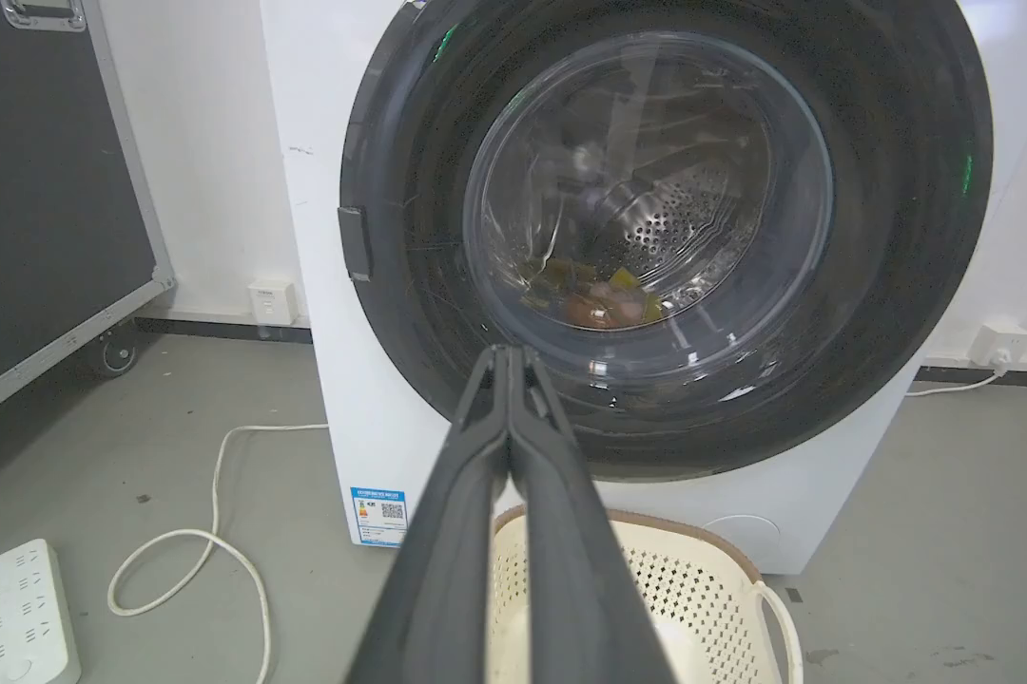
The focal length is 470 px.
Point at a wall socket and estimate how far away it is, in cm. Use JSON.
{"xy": [1001, 335], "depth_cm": 98.1}
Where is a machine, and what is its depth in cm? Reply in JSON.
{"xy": [668, 186], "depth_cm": 41.4}
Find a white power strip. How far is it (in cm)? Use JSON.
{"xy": [17, 616], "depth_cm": 51.9}
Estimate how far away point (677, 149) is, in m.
0.394
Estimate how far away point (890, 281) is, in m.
0.362
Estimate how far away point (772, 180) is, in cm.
39.6
